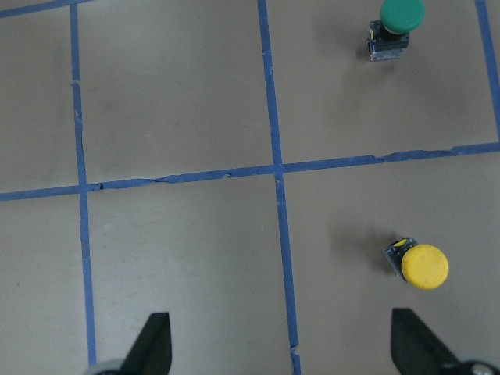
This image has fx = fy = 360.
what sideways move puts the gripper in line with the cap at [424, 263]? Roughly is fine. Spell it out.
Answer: right by fourteen centimetres
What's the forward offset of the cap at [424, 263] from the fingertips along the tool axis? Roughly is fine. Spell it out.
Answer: fifteen centimetres
